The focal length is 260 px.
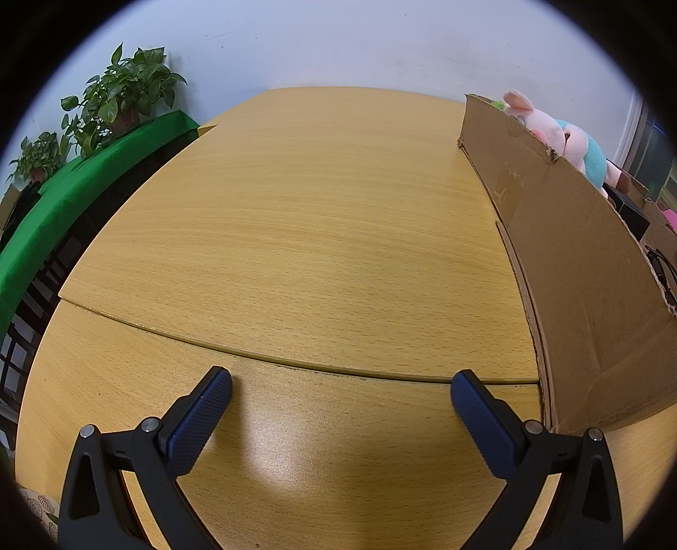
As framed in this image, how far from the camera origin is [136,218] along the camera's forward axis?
0.212 m

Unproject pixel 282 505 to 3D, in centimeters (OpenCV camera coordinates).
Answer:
(-2.6, 9.8, 8.7)

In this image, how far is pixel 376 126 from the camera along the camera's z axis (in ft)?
1.101

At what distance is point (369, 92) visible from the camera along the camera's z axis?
1.747ft

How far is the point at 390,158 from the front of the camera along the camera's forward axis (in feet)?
0.863

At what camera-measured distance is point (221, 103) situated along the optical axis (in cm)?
70.7

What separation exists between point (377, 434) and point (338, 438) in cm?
1.8

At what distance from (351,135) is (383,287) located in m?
0.257

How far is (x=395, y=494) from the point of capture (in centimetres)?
8.5

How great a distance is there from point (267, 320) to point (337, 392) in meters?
0.056

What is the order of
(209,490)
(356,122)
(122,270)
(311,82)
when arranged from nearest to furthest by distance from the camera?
1. (209,490)
2. (122,270)
3. (356,122)
4. (311,82)

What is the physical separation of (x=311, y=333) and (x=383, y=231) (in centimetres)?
9.4

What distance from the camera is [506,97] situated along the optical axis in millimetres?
177

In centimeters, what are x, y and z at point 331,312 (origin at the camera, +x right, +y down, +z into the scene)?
(-0.4, 1.2, 14.6)

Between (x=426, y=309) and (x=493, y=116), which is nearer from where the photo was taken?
(x=426, y=309)

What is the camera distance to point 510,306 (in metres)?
0.145

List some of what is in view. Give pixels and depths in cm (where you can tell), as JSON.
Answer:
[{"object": "wooden table", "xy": [295, 236], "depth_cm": 18.3}, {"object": "cardboard box", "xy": [580, 270]}]

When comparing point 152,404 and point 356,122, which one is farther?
point 356,122
